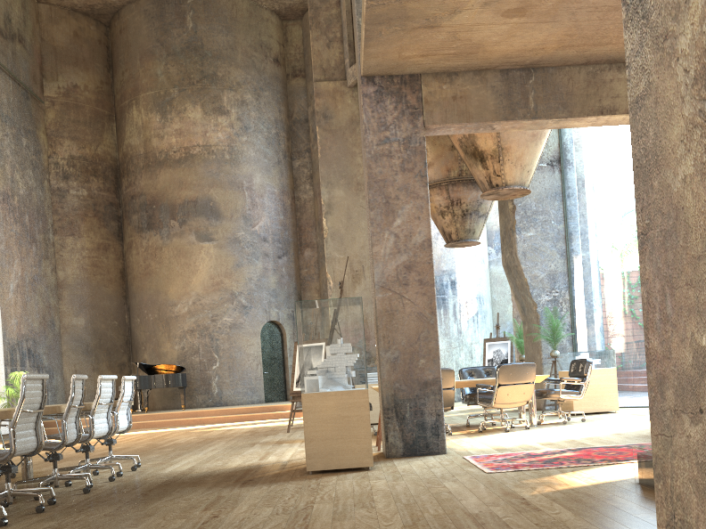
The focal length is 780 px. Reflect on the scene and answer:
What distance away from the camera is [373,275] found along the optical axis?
8.04 meters

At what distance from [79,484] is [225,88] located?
16.6 metres

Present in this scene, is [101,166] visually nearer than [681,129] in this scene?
No

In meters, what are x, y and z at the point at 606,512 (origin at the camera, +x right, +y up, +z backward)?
(1.37, -1.33, -4.05)

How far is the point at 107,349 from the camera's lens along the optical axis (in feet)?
72.6

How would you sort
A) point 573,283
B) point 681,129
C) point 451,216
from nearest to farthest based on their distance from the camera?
point 681,129
point 451,216
point 573,283

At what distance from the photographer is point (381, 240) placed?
7999mm

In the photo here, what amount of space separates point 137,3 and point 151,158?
14.0ft

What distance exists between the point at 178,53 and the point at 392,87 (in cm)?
1547

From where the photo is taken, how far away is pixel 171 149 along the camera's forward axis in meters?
22.0

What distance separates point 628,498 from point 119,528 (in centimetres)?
309

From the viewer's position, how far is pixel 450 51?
7.74 metres

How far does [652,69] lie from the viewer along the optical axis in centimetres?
125

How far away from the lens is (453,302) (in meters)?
21.7

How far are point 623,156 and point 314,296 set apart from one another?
9.53 m

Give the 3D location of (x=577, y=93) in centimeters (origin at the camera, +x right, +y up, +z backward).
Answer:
(229, 172, -823)

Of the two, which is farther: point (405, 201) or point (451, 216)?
point (451, 216)

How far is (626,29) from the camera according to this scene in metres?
1.36

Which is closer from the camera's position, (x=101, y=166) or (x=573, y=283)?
(x=101, y=166)

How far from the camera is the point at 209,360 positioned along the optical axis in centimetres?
2111

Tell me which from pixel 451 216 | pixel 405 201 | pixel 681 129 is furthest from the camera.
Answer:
pixel 451 216

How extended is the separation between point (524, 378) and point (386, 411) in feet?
9.61

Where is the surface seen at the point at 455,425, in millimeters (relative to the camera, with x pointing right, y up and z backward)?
(1593, -2478, -11874)
